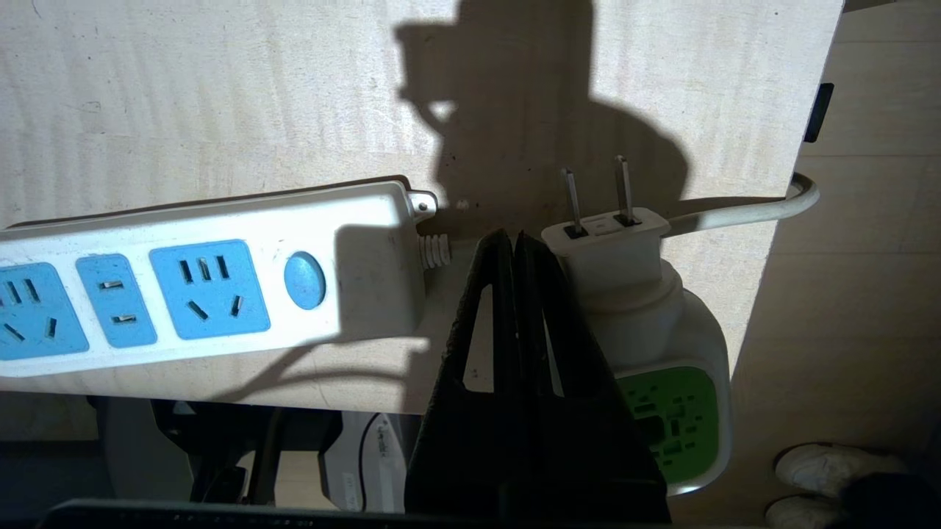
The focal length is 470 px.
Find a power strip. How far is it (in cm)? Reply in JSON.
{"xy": [273, 272], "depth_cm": 16.7}
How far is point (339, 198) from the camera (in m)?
0.162
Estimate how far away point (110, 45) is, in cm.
16.6
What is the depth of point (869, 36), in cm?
85.6
